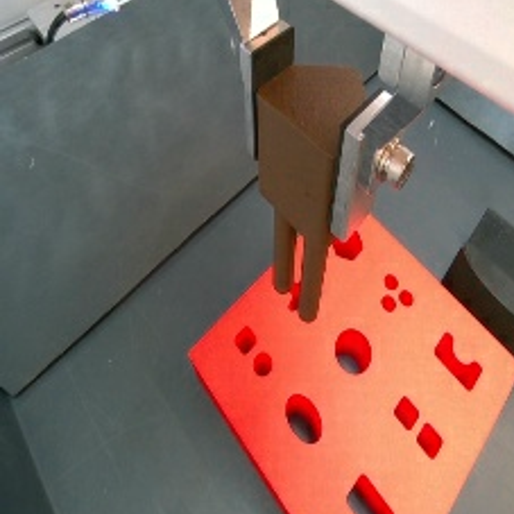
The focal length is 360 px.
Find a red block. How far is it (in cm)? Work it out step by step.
Position in the image: (343, 386)
Endpoints: (267, 484), (456, 300)
Apparent size = √((456 - 267)² + (484 - 300)²) = 264 px
Actual size ≈ 23.3 cm
Depth = focal length · actual size / apparent size = 360 · 23.3 / 264 = 31.8 cm
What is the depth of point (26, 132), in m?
0.35
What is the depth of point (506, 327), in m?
0.37
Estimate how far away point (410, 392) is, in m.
0.33
